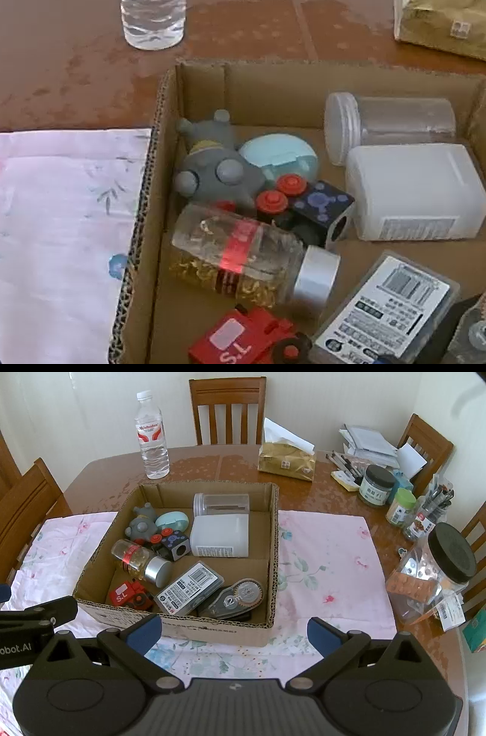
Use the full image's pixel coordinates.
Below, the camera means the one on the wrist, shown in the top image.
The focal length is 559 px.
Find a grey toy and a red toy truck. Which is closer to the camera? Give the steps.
Grey toy: pixel (212, 170), depth: about 33.7 cm
Red toy truck: pixel (242, 344), depth: about 28.0 cm
Compare the depths: 28.0 < 33.7
Answer: red toy truck
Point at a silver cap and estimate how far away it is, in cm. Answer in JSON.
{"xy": [316, 278], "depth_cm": 28.6}
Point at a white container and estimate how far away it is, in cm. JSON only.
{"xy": [414, 190], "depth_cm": 32.3}
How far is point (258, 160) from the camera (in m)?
0.37
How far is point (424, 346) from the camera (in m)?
0.28
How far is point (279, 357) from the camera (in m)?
0.28
